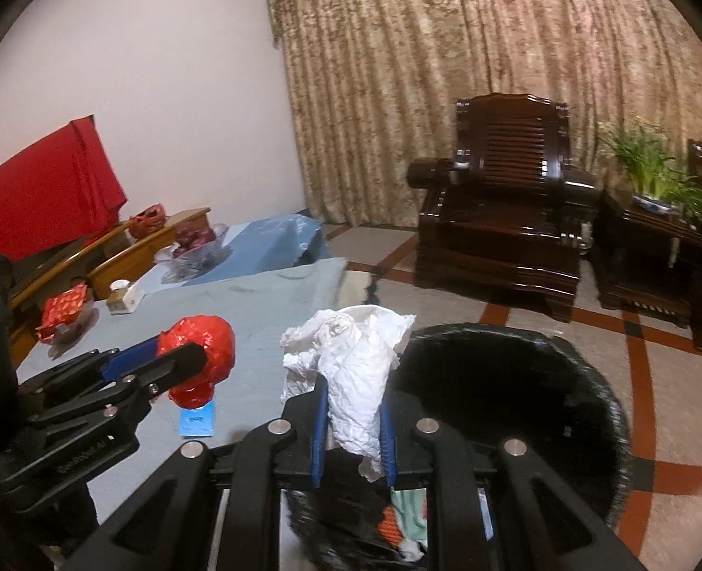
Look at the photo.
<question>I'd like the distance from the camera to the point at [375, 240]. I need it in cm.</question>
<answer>Estimated at 212.6 cm.</answer>
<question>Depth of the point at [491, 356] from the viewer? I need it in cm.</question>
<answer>It's about 32.3 cm away.</answer>
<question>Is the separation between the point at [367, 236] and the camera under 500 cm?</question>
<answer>Yes</answer>
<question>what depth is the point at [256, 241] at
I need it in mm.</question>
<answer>Approximately 929 mm.</answer>
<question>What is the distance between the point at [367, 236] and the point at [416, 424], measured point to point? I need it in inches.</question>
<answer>It comes to 87.2 in.</answer>
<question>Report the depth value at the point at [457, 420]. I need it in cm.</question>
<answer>Maybe 36.4 cm.</answer>
